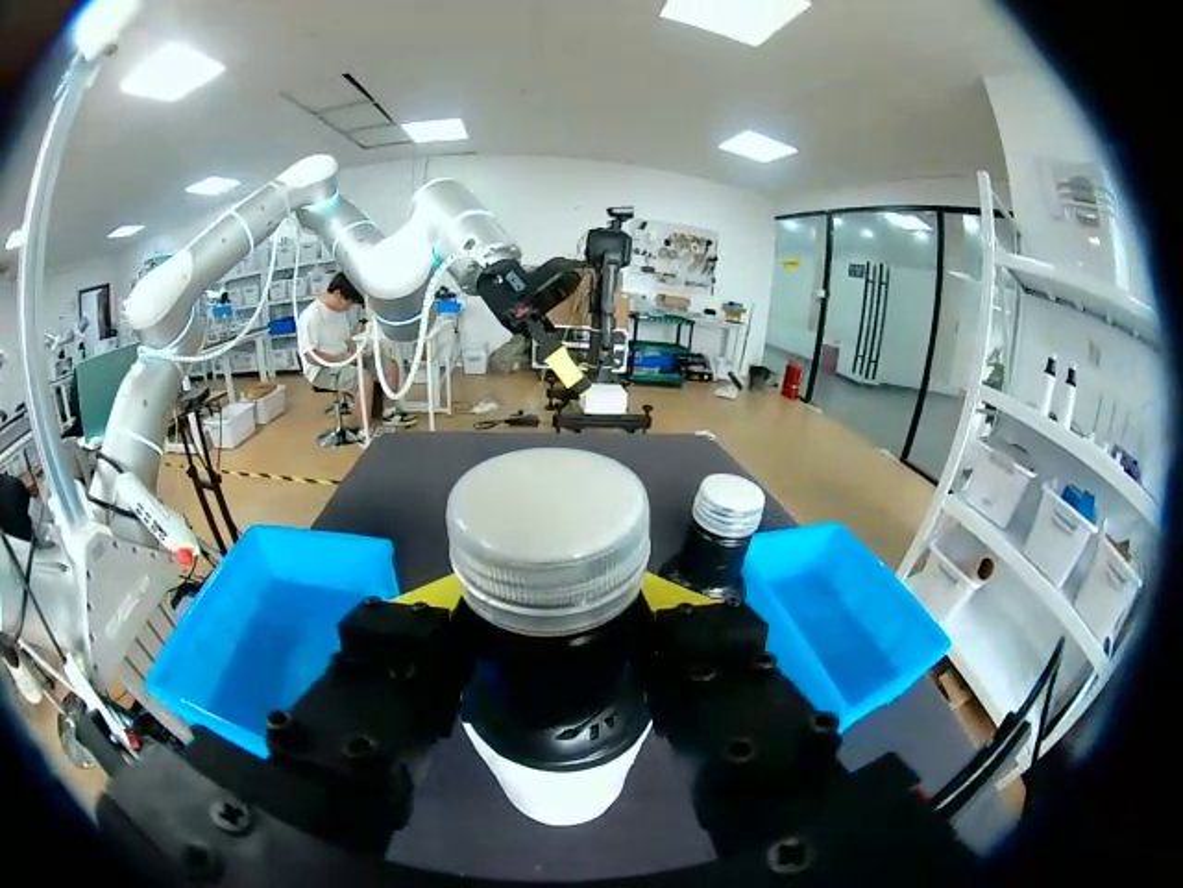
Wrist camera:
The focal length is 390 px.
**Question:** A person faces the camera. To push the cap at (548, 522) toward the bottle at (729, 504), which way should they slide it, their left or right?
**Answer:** left

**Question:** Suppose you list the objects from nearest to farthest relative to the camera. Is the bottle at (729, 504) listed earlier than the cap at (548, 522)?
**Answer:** no

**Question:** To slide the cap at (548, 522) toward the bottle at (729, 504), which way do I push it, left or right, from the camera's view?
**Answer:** right

